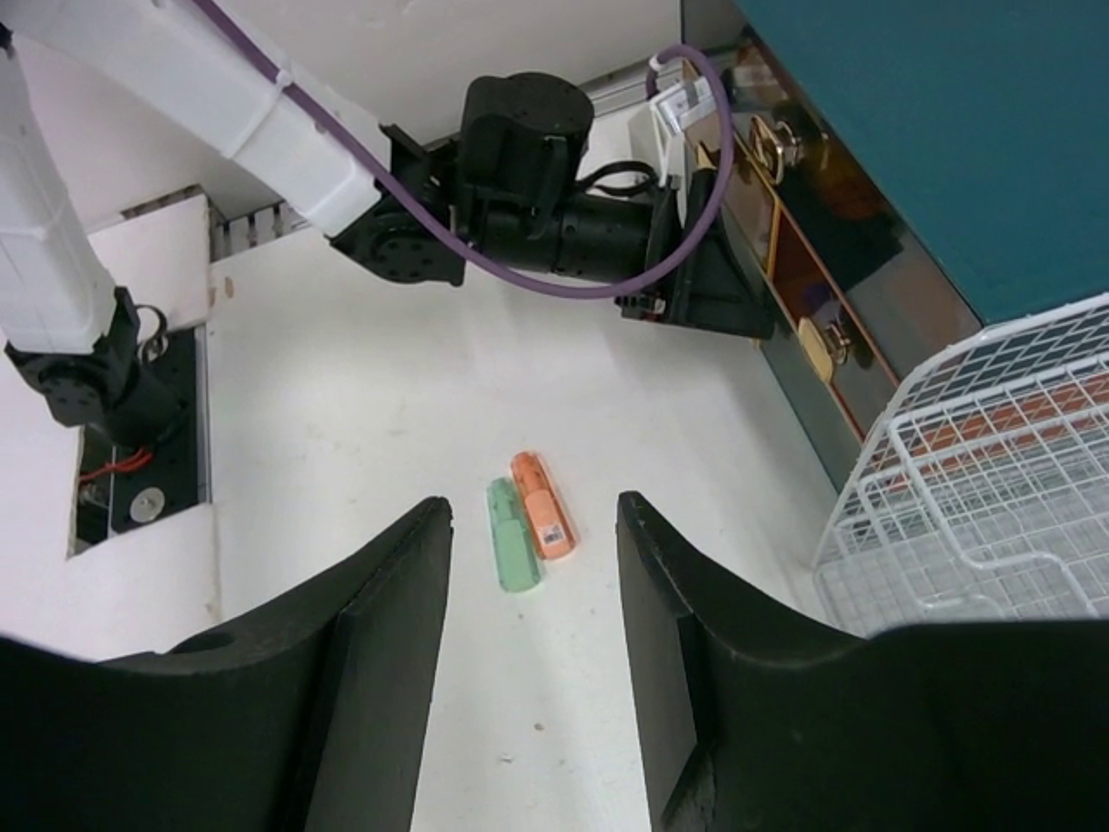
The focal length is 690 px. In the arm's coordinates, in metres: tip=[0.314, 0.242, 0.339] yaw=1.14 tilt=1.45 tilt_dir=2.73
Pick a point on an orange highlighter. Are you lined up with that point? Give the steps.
Orange highlighter: pixel (544, 512)
Spot straight below the gripper: (623, 734)
Gap right in the image ≈ -0.046 m
Gap up in the image ≈ 0.143 m
Image right, in the arm's axes = (cos(yaw), sin(yaw)) = (cos(1.14), sin(1.14)) = (0.418, 0.909)
Image up, in the arm's axes = (-sin(yaw), cos(yaw)) = (-0.909, 0.418)
Move = gap right · image right + gap up · image up = -0.046 · (0.418, 0.909) + 0.143 · (-0.909, 0.418) = (-0.149, 0.018) m
Goal = tip + move = (0.314, 0.242) + (-0.149, 0.018) = (0.165, 0.260) m
Distance to move = √((-0.149)² + 0.018²) = 0.150 m
Lined up (within 0.02 m)? 0.150 ≥ 0.02, so no
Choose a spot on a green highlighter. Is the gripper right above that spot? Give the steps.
Green highlighter: pixel (517, 567)
Spot straight below the gripper: (623, 734)
Gap right in the image ≈ -0.065 m
Gap up in the image ≈ 0.106 m
Image right, in the arm's axes = (cos(yaw), sin(yaw)) = (cos(1.14), sin(1.14)) = (0.418, 0.909)
Image up, in the arm's axes = (-sin(yaw), cos(yaw)) = (-0.909, 0.418)
Move = gap right · image right + gap up · image up = -0.065 · (0.418, 0.909) + 0.106 · (-0.909, 0.418) = (-0.124, -0.015) m
Goal = tip + move = (0.314, 0.242) + (-0.124, -0.015) = (0.190, 0.227) m
Distance to move = √((-0.124)² + (-0.015)²) = 0.125 m
Lined up (within 0.02 m)? 0.125 ≥ 0.02, so no
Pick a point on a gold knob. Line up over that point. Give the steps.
Gold knob: pixel (825, 345)
Spot straight below the gripper: (623, 734)
Gap right in the image ≈ 0.128 m
Gap up in the image ≈ 0.171 m
Image right, in the arm's axes = (cos(yaw), sin(yaw)) = (cos(1.14), sin(1.14)) = (0.418, 0.909)
Image up, in the arm's axes = (-sin(yaw), cos(yaw)) = (-0.909, 0.418)
Move = gap right · image right + gap up · image up = 0.128 · (0.418, 0.909) + 0.171 · (-0.909, 0.418) = (-0.102, 0.188) m
Goal = tip + move = (0.314, 0.242) + (-0.102, 0.188) = (0.212, 0.430) m
Distance to move = √((-0.102)² + 0.188²) = 0.214 m
Lined up to begin with (within 0.02 m)? 0.214 ≥ 0.02, so no
